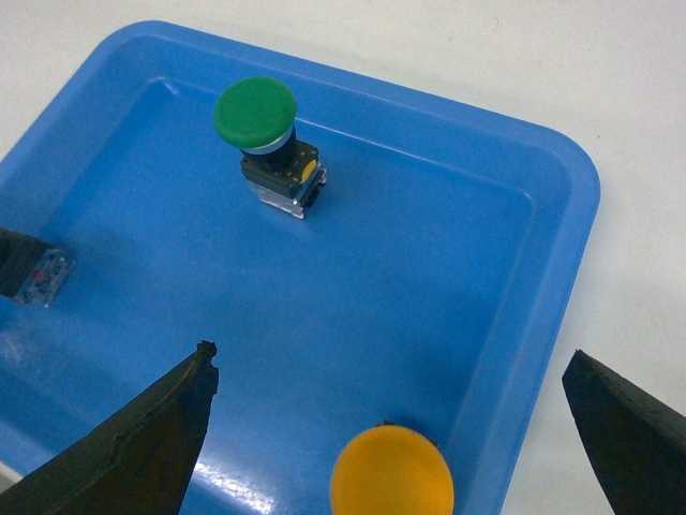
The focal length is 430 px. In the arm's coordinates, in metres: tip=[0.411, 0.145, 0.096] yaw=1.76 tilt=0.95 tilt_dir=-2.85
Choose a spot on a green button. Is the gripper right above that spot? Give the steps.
Green button: pixel (255, 109)
Where the gripper would land: (406, 416)
Offset right in the image: about -0.062 m
Offset up in the image: about 0.124 m
Image right, in the arm's axes = (cos(yaw), sin(yaw)) = (cos(1.76), sin(1.76)) = (-0.188, 0.982)
Image up, in the arm's axes = (-sin(yaw), cos(yaw)) = (-0.982, -0.188)
Move = offset right * image right + offset up * image up = -0.062 * (-0.188, 0.982) + 0.124 * (-0.982, -0.188) = (-0.110, -0.084) m
Goal = tip + move = (0.411, 0.145) + (-0.110, -0.084) = (0.301, 0.061) m
Length of the move = sqrt((-0.110)^2 + (-0.084)^2) = 0.138 m
Lined up (within 0.02 m)? 0.138 >= 0.02, so no
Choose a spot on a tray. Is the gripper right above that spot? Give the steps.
Tray: pixel (405, 305)
Where the gripper would land: (406, 416)
Offset right in the image: about 0.002 m
Offset up in the image: about 0.057 m
Image right, in the arm's axes = (cos(yaw), sin(yaw)) = (cos(1.76), sin(1.76)) = (-0.188, 0.982)
Image up, in the arm's axes = (-sin(yaw), cos(yaw)) = (-0.982, -0.188)
Move = offset right * image right + offset up * image up = 0.002 * (-0.188, 0.982) + 0.057 * (-0.982, -0.188) = (-0.056, -0.009) m
Goal = tip + move = (0.411, 0.145) + (-0.056, -0.009) = (0.355, 0.136) m
Length of the move = sqrt((-0.056)^2 + (-0.009)^2) = 0.057 m
Lined up (within 0.02 m)? 0.057 >= 0.02, so no
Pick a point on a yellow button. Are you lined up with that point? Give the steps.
Yellow button: pixel (389, 472)
Where the gripper would land: (406, 416)
Offset right in the image: about -0.004 m
Offset up in the image: about -0.024 m
Image right, in the arm's axes = (cos(yaw), sin(yaw)) = (cos(1.76), sin(1.76)) = (-0.188, 0.982)
Image up, in the arm's axes = (-sin(yaw), cos(yaw)) = (-0.982, -0.188)
Move = offset right * image right + offset up * image up = -0.004 * (-0.188, 0.982) + (-0.024) * (-0.982, -0.188) = (0.024, 0.001) m
Goal = tip + move = (0.411, 0.145) + (0.024, 0.001) = (0.435, 0.146) m
Length of the move = sqrt(0.024^2 + 0.001^2) = 0.024 m
Lined up (within 0.02 m)? 0.024 >= 0.02, so no
